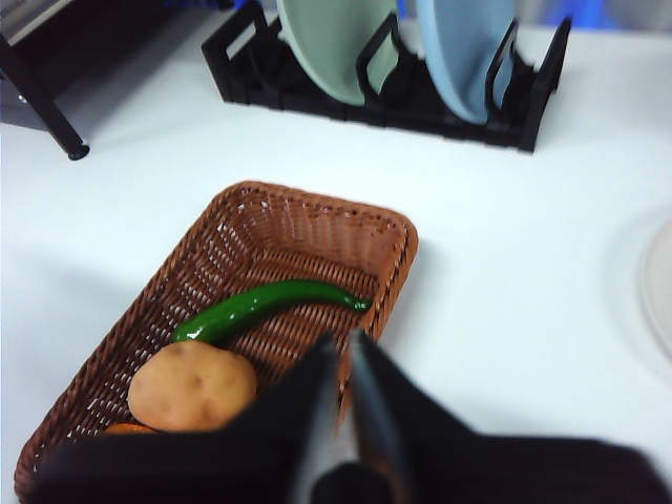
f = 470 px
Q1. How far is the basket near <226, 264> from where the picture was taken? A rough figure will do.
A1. Approx. 17 inches.

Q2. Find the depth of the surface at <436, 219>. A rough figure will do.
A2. Approx. 18 inches.

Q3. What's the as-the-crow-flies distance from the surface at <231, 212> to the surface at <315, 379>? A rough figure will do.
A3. Approx. 14 inches.

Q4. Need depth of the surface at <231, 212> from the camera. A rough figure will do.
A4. Approx. 17 inches.

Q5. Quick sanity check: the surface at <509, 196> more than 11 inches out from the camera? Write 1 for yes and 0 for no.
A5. 1

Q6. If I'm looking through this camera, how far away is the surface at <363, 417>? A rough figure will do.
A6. Approx. 4 inches.

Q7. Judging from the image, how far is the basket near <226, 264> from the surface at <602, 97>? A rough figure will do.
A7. Approx. 18 inches.

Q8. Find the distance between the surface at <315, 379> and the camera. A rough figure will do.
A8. Approx. 4 inches.

